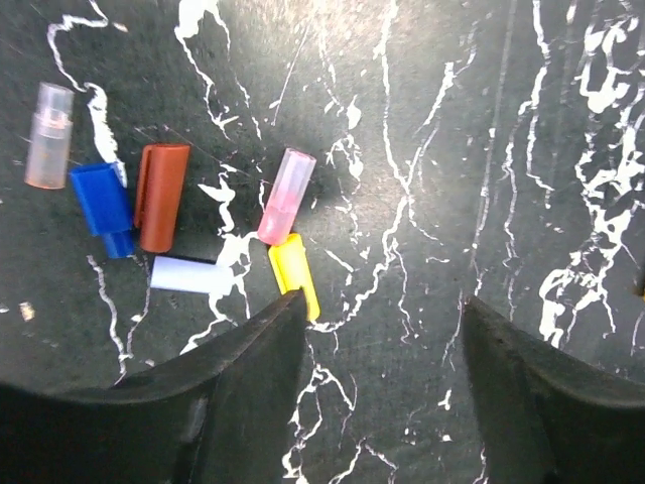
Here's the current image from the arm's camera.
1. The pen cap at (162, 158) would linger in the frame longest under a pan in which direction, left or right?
left
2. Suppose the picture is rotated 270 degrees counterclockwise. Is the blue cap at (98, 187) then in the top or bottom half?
top
